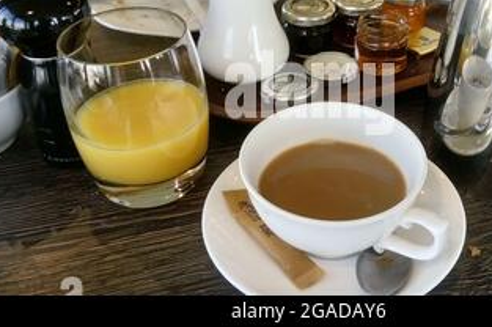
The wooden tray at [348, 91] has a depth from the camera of 68.6cm.
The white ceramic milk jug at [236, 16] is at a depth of 67.1cm.
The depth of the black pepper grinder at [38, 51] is 60.6cm.
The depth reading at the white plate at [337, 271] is 55.3cm.
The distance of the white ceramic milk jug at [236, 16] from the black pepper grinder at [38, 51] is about 13.9cm.
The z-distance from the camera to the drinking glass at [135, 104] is 60.7cm.
